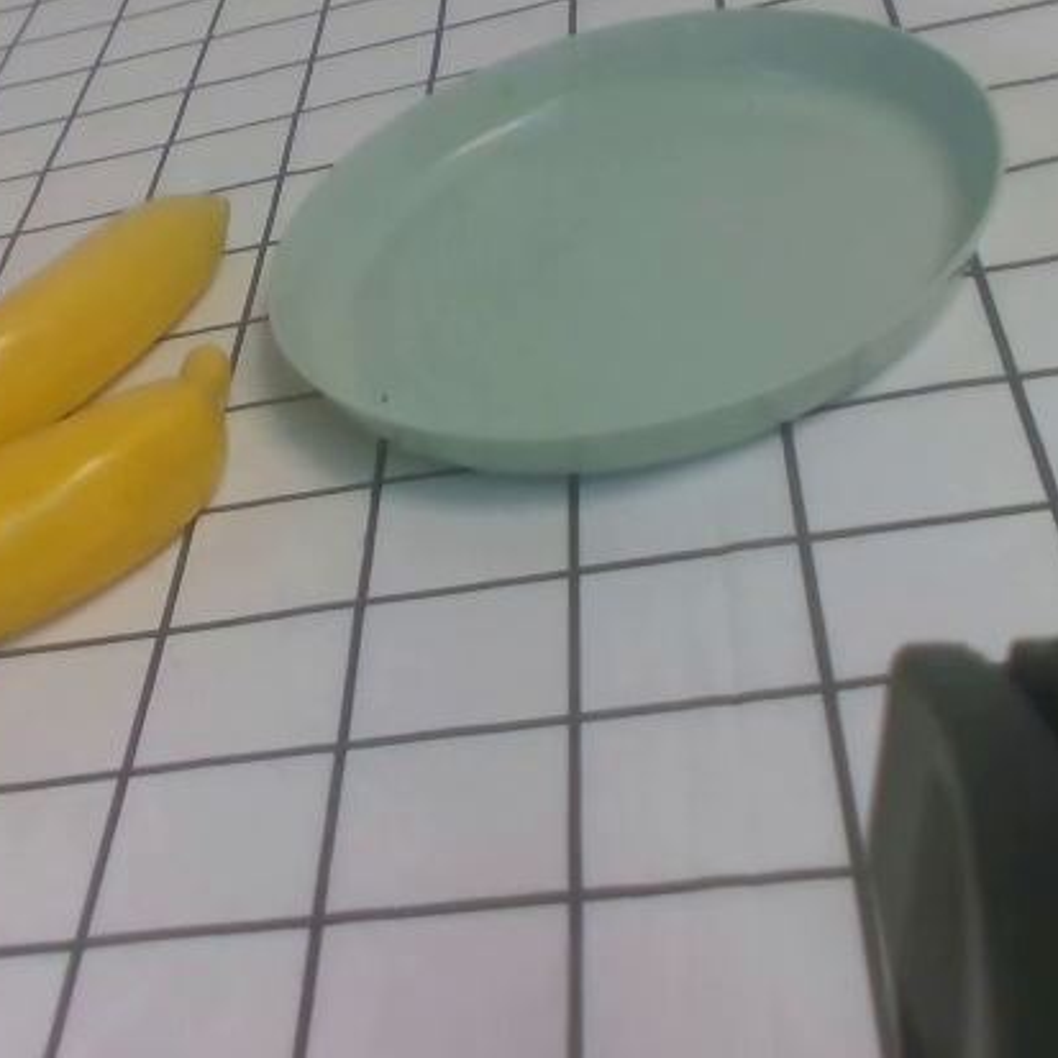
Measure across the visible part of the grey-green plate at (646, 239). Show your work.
Physical size ≈ 18.2 cm
Edge pixels: (277, 340), (1000, 150)
Size in pixels = √((1000 - 277)² + (340 - 150)²) = 748 px
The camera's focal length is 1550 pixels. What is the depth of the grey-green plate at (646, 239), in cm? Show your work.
Depth = focal length × physical size / size in pixels = 1550 × 18.2 / 748 = 37.7 cm
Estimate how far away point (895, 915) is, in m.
0.079
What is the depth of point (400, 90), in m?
0.518
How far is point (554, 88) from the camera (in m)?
0.465
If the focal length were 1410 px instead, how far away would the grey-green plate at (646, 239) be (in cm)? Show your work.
Depth = focal length × physical size / size in pixels = 1410 × 18.2 / 748 = 34.3 cm
